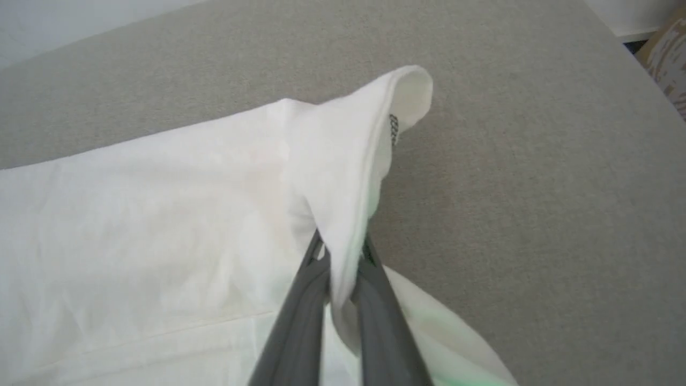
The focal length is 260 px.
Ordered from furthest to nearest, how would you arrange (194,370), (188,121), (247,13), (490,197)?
1. (247,13)
2. (188,121)
3. (490,197)
4. (194,370)

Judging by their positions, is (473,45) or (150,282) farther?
(473,45)

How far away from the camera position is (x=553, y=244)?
0.157 meters

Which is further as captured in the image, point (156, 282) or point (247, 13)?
point (247, 13)

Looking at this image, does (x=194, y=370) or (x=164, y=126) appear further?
(x=164, y=126)

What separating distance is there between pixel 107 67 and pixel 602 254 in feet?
1.493

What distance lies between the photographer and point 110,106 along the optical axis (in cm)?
23.8

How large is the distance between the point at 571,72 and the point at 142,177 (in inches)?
13.70

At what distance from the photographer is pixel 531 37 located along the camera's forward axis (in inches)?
9.06

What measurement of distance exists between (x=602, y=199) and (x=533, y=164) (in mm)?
47

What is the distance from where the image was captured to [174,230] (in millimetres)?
171

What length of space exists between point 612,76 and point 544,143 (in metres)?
0.103

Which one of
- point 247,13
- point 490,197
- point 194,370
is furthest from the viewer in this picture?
point 247,13

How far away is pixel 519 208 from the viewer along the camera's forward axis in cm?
16.6

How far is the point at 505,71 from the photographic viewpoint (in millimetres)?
214

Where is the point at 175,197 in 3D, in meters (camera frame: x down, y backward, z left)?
(0.004, -0.178, 0.112)

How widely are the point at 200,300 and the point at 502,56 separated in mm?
296

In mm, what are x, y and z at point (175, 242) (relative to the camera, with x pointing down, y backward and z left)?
(32, -168, 107)

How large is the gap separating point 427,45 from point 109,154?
0.285 m

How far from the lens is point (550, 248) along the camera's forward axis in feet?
0.513

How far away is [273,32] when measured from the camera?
0.842ft

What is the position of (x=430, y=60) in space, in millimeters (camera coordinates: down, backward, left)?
(-114, -225, -78)

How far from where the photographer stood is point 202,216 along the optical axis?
0.565 feet
